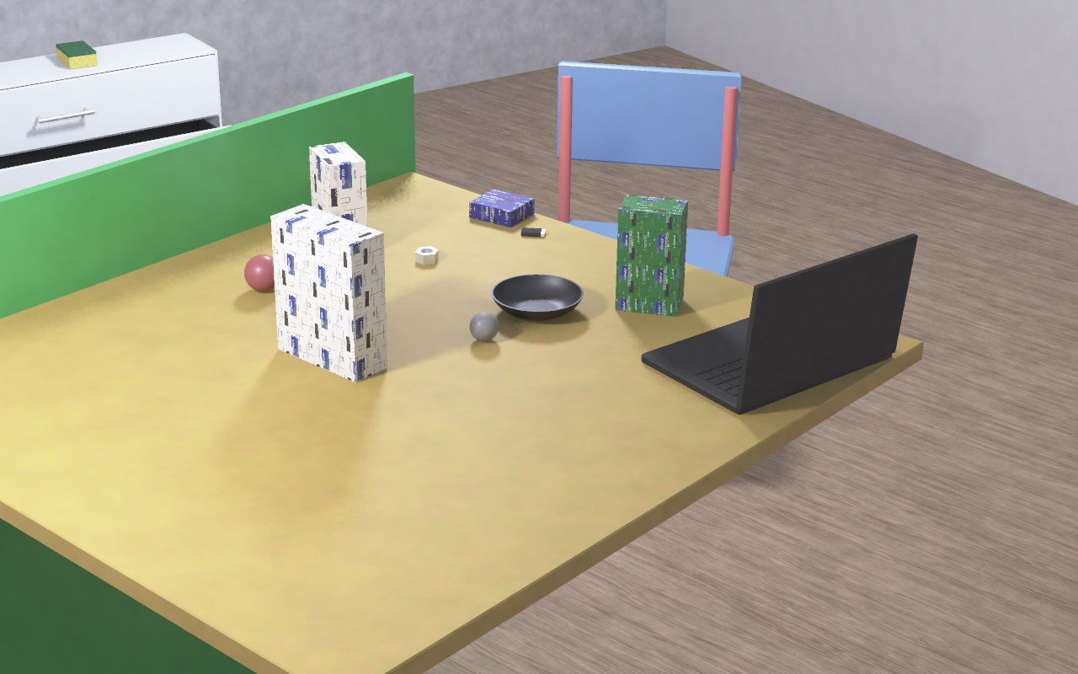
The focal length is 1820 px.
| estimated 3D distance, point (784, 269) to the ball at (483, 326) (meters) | 2.80 |
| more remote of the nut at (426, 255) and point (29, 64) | point (29, 64) |
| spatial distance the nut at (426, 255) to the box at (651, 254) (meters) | 0.39 |
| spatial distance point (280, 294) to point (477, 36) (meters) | 4.38 |
